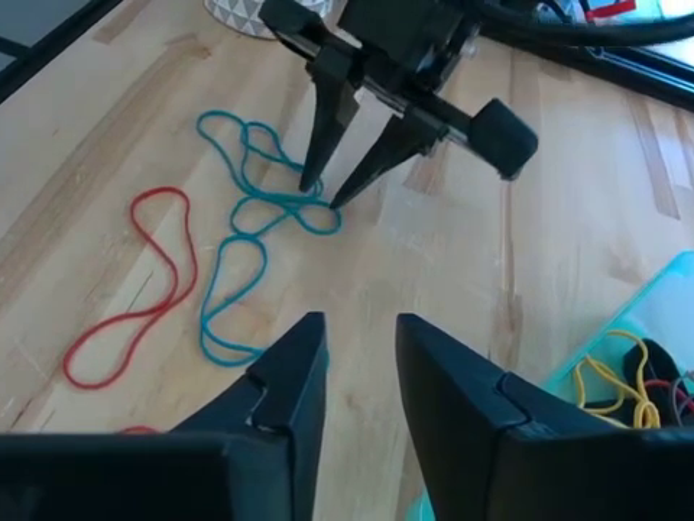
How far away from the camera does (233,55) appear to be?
0.403 meters

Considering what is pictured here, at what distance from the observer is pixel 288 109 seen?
381mm

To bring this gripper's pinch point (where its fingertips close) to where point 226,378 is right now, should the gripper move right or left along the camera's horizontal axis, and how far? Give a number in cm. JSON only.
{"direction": "left", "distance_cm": 7.0}

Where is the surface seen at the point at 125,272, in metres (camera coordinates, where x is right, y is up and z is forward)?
(-0.127, -0.007, 0.265)

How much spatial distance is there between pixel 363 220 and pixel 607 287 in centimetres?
19.0

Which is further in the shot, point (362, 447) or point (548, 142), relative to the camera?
point (548, 142)

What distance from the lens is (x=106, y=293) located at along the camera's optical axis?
0.255m

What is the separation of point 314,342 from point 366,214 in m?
0.255

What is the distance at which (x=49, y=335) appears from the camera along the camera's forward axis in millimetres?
235

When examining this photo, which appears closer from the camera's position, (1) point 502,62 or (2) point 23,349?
(2) point 23,349

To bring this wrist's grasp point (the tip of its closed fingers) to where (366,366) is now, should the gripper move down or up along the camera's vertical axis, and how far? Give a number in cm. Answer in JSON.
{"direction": "down", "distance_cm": 4.3}

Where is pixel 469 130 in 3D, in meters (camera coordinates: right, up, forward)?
(0.069, 0.073, 0.269)

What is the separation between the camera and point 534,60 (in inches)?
21.03

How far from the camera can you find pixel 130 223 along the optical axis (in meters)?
0.284

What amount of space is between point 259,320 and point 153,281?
0.065 m

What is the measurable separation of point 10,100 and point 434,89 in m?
0.287

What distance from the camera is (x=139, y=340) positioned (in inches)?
9.68

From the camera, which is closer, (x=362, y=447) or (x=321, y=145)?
(x=362, y=447)

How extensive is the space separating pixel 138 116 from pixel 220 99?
6.5 cm

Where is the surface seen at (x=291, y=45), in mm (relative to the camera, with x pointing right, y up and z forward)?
(-37, 141, 306)

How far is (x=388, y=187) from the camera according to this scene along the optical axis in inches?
14.11

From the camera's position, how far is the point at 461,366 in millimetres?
79

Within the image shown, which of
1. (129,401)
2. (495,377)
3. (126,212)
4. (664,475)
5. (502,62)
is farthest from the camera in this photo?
(502,62)

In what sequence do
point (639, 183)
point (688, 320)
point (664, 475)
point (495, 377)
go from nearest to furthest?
point (664, 475) → point (495, 377) → point (688, 320) → point (639, 183)

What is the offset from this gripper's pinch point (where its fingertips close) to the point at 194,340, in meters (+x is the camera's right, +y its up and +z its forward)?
(-0.089, -0.026, 0.144)

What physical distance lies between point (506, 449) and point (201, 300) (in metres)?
0.232

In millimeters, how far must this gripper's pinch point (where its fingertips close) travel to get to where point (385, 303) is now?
190
